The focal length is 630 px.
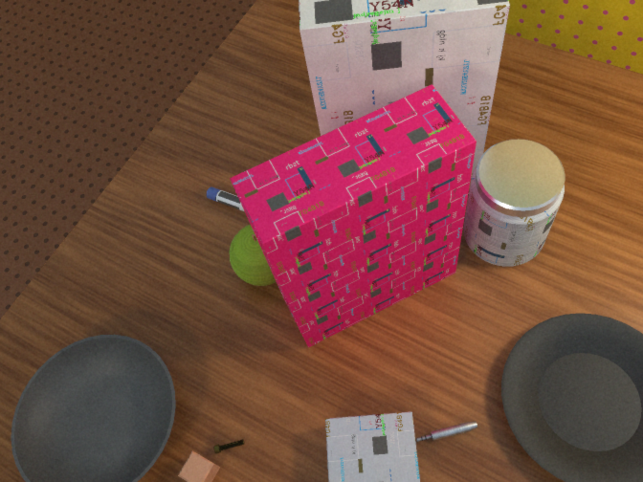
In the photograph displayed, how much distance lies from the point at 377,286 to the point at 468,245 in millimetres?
127

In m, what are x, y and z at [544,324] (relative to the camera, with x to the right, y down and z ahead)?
(0.208, 0.078, 0.585)

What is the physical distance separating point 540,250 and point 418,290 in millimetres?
127

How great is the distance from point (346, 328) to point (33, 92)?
5.024 ft

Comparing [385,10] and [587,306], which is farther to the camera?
[587,306]

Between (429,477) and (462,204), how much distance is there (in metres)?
0.24

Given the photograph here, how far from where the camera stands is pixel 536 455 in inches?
21.02

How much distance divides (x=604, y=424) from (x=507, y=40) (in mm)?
463

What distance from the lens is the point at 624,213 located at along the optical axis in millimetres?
646

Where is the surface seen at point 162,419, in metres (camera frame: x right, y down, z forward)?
(-0.148, 0.166, 0.591)

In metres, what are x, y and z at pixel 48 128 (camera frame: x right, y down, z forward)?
(-0.743, -0.306, 1.731)

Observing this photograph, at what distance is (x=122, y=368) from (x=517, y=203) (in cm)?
40.4

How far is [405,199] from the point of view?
0.47m

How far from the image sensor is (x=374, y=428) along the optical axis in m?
0.55

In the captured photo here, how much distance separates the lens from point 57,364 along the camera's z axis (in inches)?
24.17

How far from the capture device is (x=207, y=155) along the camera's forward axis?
745 millimetres

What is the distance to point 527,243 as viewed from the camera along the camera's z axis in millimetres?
587

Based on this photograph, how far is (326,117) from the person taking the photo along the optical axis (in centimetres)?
58.8

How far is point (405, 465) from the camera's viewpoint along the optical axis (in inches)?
20.88
